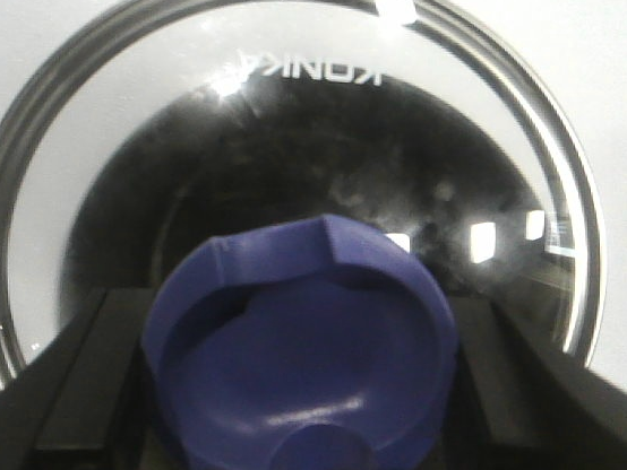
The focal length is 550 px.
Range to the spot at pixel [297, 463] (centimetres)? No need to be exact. ~8 centimetres
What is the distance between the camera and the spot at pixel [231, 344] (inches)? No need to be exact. ~4 inches
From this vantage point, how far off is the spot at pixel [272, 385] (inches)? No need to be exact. ~4 inches
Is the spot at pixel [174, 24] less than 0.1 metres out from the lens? no
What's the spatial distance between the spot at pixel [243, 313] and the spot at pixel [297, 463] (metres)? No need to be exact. ~0.02 metres
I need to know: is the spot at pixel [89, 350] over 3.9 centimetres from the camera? yes
